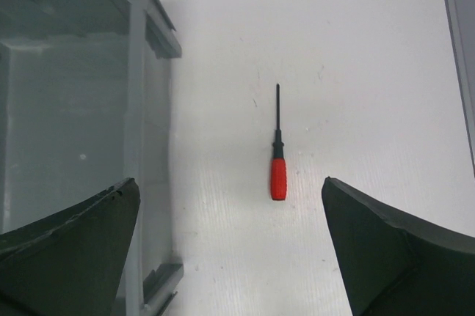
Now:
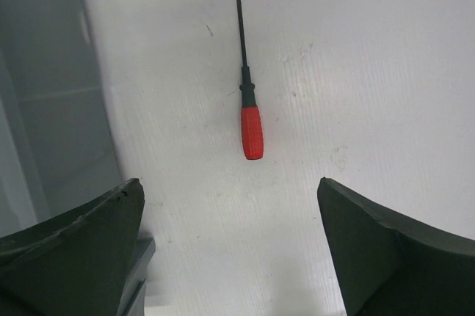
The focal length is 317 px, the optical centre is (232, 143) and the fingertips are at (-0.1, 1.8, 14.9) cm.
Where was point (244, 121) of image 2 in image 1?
[274, 169]
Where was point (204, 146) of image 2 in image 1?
[239, 187]
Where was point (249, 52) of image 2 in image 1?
[282, 120]
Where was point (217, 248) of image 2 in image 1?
[237, 281]
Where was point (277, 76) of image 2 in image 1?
[301, 140]
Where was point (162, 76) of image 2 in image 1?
[215, 130]
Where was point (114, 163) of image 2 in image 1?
[166, 191]
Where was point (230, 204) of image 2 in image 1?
[253, 239]
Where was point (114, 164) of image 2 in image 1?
[166, 191]
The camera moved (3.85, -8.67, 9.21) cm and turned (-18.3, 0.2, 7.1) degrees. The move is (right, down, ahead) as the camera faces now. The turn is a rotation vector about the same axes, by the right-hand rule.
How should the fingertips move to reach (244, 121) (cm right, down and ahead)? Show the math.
In image 1: (274, 169)
Lens distortion: small
With the camera's turn undone = (274, 169) rotated by (18.3, -0.2, -7.1) degrees = (271, 61)
Disparity in y = 61 - 121 = -60 px
Pixels from centre = 61 - 143 = -82 px
Depth = (focal length * move down - pixels from centre * move ahead) / disparity = (317 * (-8.67) - (-82) * 9.21) / (-60) = (-2748.39 - (-755.22)) / (-60) = -1993.17 / (-60) = 33.2 cm
Right of the camera = (x - centre x) * depth / focal length = (244 - 232) * 33.2 / 317 = 1.3 cm
Down from the camera = (y - centre y) * depth / focal length = (121 - 143) * 33.2 / 317 = -2.3 cm
Offset = (right, down, depth) - fingertips = (1.3, -2.3, 33.2) - (-0.1, 1.8, 14.9) = (1.4, -4.1, 18.3) cm
Is that point where the fingertips would close? no
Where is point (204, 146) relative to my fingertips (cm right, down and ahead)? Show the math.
In image 1: (239, 187)
Lens distortion: small
With the camera's turn undone = (239, 187) rotated by (18.3, -0.2, -7.1) degrees = (237, 84)
Disparity in y = 84 - 146 = -62 px
Pixels from centre = 84 - 143 = -59 px
Depth = (focal length * move down - pixels from centre * move ahead) / disparity = (317 * (-8.67) - (-59) * 9.21) / (-62) = (-2748.39 - (-543.39)) / (-62) = -2205 / (-62) = 35.6 cm
Right of the camera = (x - centre x) * depth / focal length = (204 - 232) * 35.6 / 317 = -3.1 cm
Down from the camera = (y - centre y) * depth / focal length = (146 - 143) * 35.6 / 317 = 0.3 cm
Offset = (right, down, depth) - fingertips = (-3.1, 0.3, 35.6) - (-0.1, 1.8, 14.9) = (-3.0, -1.5, 20.7) cm
Is that point where the fingertips would close? no
